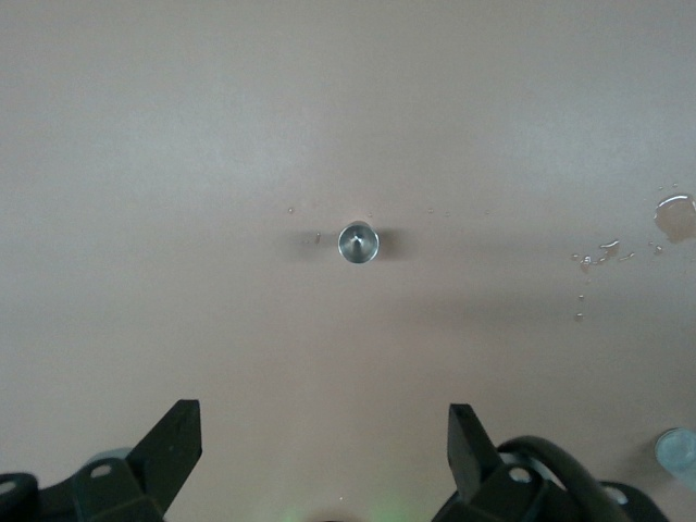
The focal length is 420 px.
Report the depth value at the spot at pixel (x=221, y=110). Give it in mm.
590
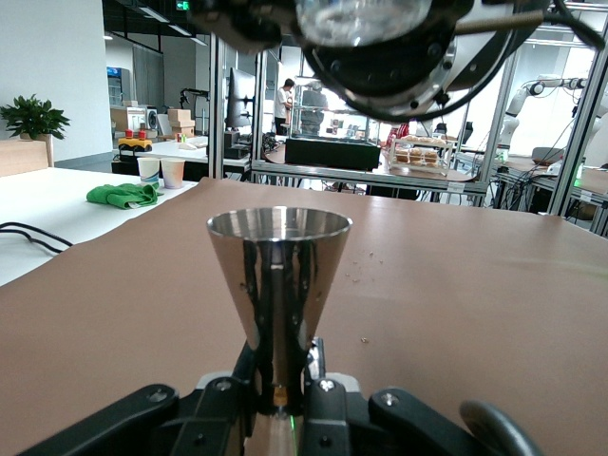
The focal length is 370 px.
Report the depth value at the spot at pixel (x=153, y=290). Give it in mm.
506
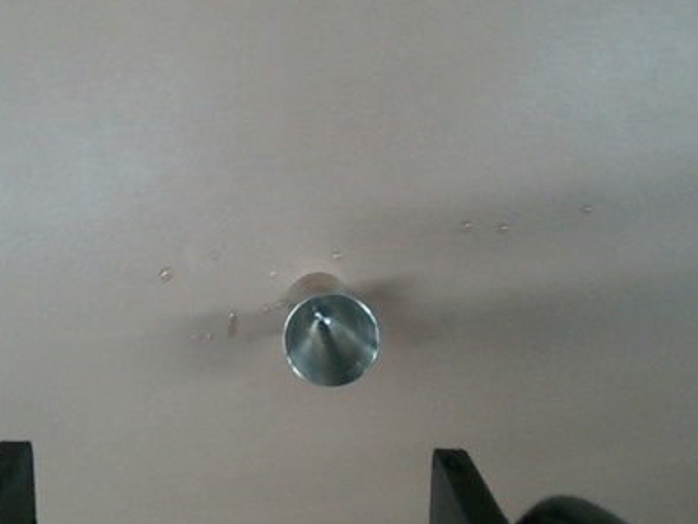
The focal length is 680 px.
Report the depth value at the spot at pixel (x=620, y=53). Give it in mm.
459
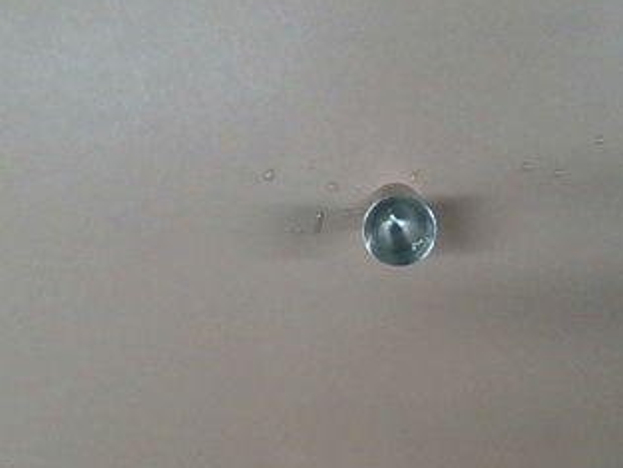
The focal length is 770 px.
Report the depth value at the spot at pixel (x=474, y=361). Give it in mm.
637
